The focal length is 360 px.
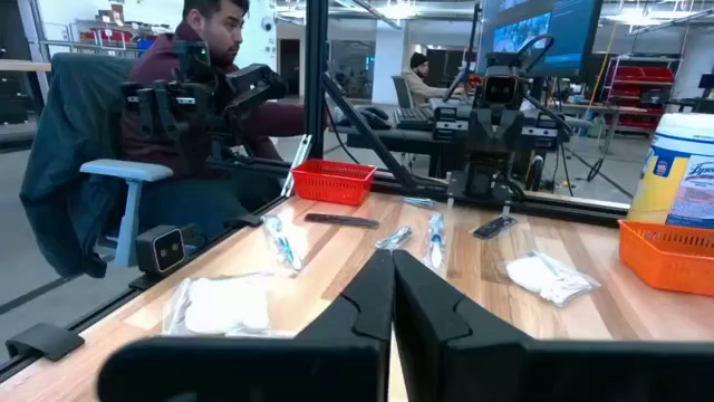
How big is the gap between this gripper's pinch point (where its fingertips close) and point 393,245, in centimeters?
43.2

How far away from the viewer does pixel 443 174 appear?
1.164 meters

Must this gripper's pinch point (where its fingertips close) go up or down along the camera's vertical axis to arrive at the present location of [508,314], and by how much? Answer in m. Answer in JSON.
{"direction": "down", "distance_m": 0.107}

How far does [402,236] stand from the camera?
56.1cm

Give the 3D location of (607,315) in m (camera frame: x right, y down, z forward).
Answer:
(0.286, 0.129, 0.411)

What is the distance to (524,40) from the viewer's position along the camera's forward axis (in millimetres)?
1092

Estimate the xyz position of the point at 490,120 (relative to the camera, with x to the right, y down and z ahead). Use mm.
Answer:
(188, -116, 510)

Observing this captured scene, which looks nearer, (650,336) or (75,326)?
(75,326)

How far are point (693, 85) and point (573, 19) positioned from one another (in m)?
5.254

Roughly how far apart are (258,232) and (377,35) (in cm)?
442.8

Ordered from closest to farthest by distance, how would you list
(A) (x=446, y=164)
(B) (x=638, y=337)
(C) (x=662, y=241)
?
(B) (x=638, y=337)
(C) (x=662, y=241)
(A) (x=446, y=164)

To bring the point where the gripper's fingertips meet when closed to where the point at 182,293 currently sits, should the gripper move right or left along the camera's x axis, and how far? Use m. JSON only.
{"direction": "left", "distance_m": 0.196}

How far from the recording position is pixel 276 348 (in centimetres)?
3.5

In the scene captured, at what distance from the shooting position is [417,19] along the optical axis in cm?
448.0

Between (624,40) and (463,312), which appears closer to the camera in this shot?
(463,312)

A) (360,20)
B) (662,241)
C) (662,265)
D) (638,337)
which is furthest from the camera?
(360,20)

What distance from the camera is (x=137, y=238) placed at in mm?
408

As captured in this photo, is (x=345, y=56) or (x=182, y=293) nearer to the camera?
(x=182, y=293)

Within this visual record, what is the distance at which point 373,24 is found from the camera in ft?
14.419

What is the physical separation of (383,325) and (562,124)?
0.559m

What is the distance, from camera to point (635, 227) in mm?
541

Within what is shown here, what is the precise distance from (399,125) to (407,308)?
1.176m

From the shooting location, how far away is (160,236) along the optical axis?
0.417 meters

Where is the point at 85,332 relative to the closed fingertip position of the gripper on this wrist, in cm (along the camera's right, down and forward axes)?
(-26.4, 10.2, 22.6)

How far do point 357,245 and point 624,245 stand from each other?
0.390 meters

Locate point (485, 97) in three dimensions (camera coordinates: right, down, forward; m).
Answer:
(0.194, -0.157, 0.545)

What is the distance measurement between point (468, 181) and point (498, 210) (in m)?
0.082
